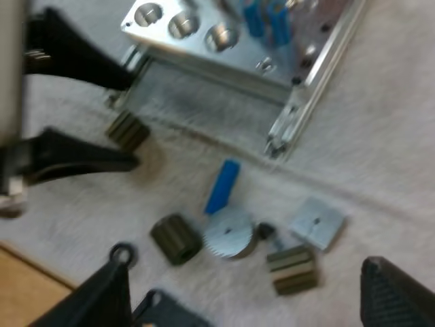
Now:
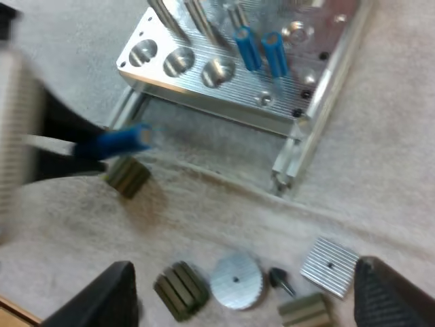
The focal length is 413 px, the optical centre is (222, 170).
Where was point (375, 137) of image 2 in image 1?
[368, 109]
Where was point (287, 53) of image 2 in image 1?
[291, 23]
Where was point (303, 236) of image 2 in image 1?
[293, 197]
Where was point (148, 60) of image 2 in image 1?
[154, 22]
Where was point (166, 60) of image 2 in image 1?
[171, 23]
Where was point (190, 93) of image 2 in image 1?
[193, 56]
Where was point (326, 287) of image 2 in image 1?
[311, 240]
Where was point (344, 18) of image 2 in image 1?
out of view
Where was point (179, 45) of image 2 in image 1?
[184, 8]
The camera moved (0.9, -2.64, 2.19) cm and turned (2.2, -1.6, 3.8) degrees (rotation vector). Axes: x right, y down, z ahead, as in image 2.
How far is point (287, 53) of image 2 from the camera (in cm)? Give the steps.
Match in image 1: (291, 23)
Lens distortion: small
Corrected for the turn = (291, 23) rotated by (-2.2, 1.6, -3.8) degrees = (293, 35)
Disparity in y = 35 - 53 = -18 px
Pixels from centre = 35 - 170 = -135 px
Depth = (focal length * move down - pixels from centre * move ahead) / disparity = (413 * (-2.64) - (-135) * 2.19) / (-18) = (-1090.32 - (-295.65)) / (-18) = -794.67 / (-18) = 44.1 cm
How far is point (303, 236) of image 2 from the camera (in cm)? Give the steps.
Match in image 1: (293, 197)
Lens distortion: small
Corrected for the turn = (293, 197) rotated by (-2.2, 1.6, -3.8) degrees = (307, 208)
Disparity in y = 208 - 236 = -28 px
Pixels from centre = 208 - 170 = 38 px
Depth = (focal length * move down - pixels from centre * move ahead) / disparity = (413 * (-2.64) - 38 * 2.19) / (-28) = (-1090.32 - 83.22) / (-28) = -1173.54 / (-28) = 41.9 cm
